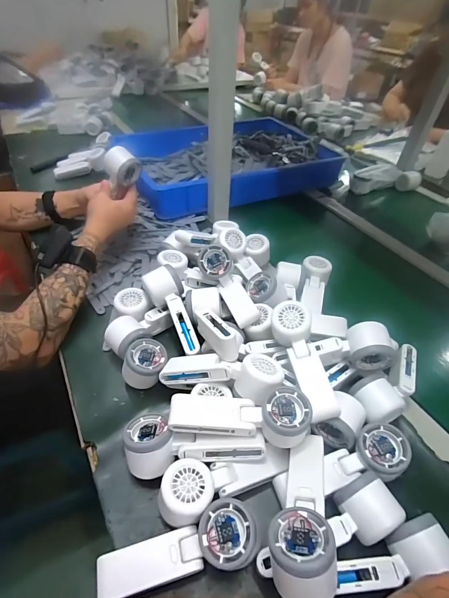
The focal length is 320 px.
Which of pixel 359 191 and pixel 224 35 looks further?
pixel 359 191

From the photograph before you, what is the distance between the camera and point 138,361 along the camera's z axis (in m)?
0.45

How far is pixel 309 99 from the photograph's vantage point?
4.449 ft

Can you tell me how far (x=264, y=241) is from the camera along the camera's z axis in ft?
2.14

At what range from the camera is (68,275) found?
520 millimetres

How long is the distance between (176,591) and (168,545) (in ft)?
0.14

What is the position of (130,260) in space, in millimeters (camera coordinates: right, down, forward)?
(-194, -80, 662)

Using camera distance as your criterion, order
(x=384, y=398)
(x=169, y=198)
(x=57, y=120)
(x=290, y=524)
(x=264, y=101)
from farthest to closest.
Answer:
1. (x=264, y=101)
2. (x=57, y=120)
3. (x=169, y=198)
4. (x=384, y=398)
5. (x=290, y=524)

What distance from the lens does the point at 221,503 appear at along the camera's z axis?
13.18 inches

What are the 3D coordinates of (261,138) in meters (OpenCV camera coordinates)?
(0.116, -0.496, 0.994)

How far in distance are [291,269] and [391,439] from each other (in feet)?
1.07

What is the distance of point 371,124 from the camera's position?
1.46 metres

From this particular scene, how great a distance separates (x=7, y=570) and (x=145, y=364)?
2.830 ft

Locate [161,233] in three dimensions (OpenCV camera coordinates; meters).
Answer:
(-0.143, -0.149, 0.733)

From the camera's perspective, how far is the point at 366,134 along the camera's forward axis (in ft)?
4.86

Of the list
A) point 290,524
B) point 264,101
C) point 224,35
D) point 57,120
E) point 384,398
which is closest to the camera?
point 290,524

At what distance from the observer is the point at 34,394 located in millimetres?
741

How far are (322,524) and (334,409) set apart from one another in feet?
0.43

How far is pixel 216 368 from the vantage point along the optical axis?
422 millimetres

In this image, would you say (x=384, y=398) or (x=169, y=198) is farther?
(x=169, y=198)

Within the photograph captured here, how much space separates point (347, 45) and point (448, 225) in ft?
4.93

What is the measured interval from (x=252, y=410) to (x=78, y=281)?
348mm

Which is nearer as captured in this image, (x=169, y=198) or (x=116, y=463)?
(x=116, y=463)
